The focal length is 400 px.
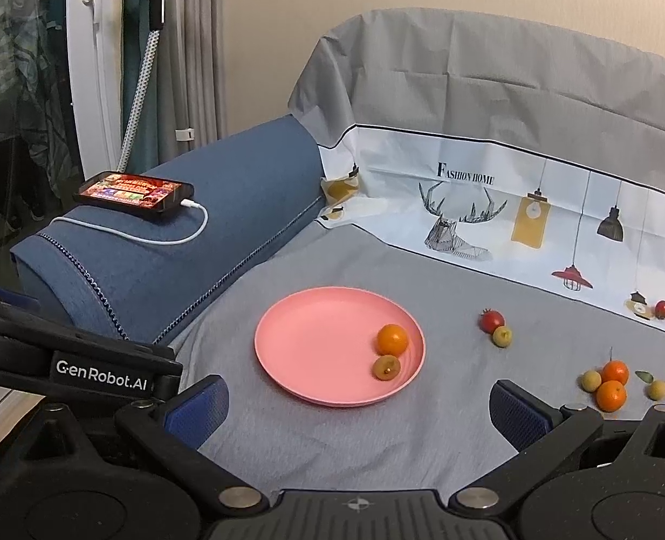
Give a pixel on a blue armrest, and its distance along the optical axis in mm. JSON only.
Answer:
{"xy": [170, 260], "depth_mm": 432}

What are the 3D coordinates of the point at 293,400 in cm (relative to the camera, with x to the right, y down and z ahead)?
(-4.2, 13.7, 41.1)

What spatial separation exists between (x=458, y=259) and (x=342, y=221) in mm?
228

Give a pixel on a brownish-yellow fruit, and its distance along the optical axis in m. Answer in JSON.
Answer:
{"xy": [386, 367], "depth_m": 0.428}

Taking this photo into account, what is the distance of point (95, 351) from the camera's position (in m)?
0.125

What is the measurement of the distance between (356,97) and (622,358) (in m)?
0.674

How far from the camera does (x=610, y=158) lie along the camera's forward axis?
24.41 inches

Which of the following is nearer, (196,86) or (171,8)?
(171,8)

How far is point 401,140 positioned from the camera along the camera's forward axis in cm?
77.3

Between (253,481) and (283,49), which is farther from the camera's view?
(283,49)

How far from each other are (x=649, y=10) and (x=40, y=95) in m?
2.156

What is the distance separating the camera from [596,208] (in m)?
0.658

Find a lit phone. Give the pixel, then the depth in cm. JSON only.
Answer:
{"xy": [134, 192], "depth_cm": 45.0}

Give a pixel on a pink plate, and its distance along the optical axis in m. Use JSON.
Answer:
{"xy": [309, 344], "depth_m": 0.480}

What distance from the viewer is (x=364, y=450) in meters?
0.362

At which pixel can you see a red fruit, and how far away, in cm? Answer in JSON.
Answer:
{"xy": [663, 309], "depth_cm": 51.0}

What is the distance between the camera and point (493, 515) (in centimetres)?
5.0

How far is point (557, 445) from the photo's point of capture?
0.066 meters

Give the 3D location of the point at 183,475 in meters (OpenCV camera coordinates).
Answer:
(-0.027, 0.036, 0.062)

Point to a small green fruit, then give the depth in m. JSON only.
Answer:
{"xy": [502, 336], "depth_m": 0.491}

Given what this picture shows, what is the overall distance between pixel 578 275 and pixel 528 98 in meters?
0.343

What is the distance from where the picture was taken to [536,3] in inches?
26.14

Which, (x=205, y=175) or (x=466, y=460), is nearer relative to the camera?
(x=466, y=460)
